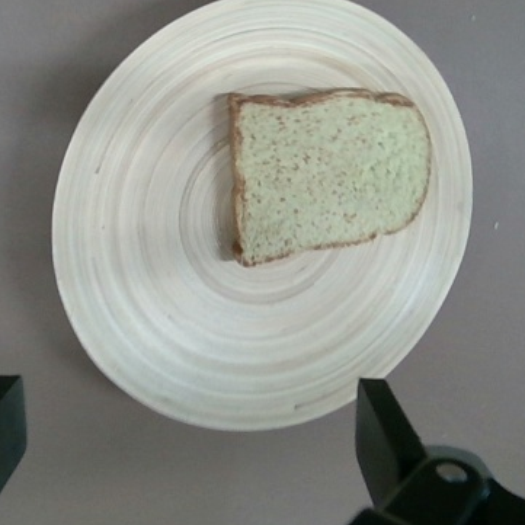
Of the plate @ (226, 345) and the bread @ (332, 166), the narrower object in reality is the bread.
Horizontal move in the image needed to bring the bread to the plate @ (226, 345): left.
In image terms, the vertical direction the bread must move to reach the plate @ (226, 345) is down.
